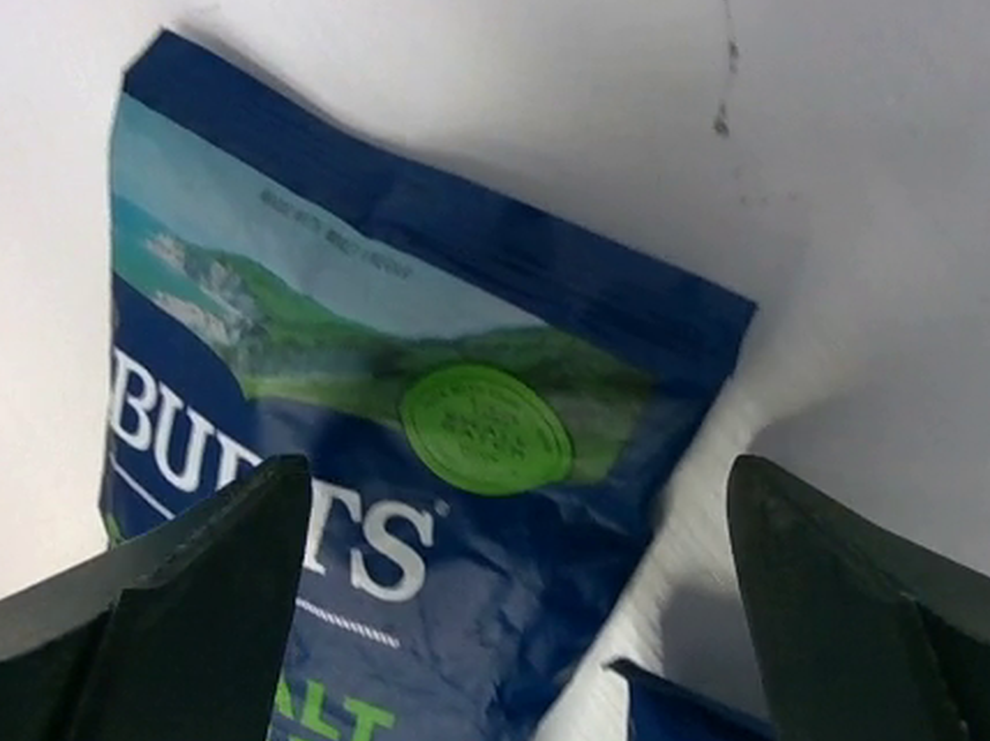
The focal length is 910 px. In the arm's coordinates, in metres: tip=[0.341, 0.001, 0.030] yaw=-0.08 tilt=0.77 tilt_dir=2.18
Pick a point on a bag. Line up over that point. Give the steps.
Bag: at (495, 379)
Spot straight below the gripper: (515, 478)
Error right in the picture ≈ -0.004 m
Error up in the picture ≈ 0.016 m
Picture right, in the arm's axes = (cos(yaw), sin(yaw)) = (cos(-0.08), sin(-0.08)) = (0.997, -0.080)
Picture up, in the arm's axes = (-sin(yaw), cos(yaw)) = (0.080, 0.997)
Move = error right × picture right + error up × picture up = -0.004 × (0.997, -0.080) + 0.016 × (0.080, 0.997) = (-0.003, 0.016) m
Goal = tip + move = (0.341, 0.001) + (-0.003, 0.016) = (0.338, 0.017) m
Distance to move = √((-0.003)² + 0.016²) = 0.016 m
Already lined up (within 0.02 m)? 0.016 < 0.02, so yes
